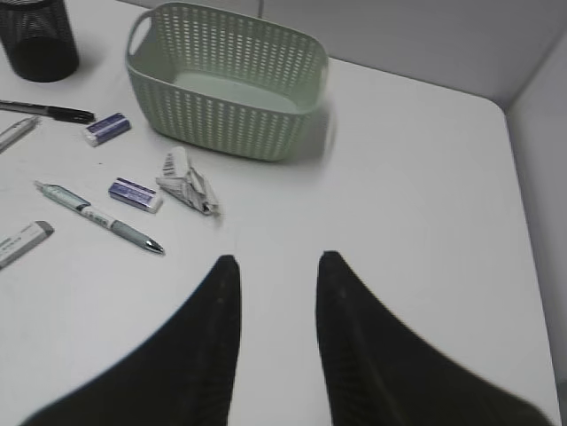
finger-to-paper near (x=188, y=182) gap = 33.1 cm
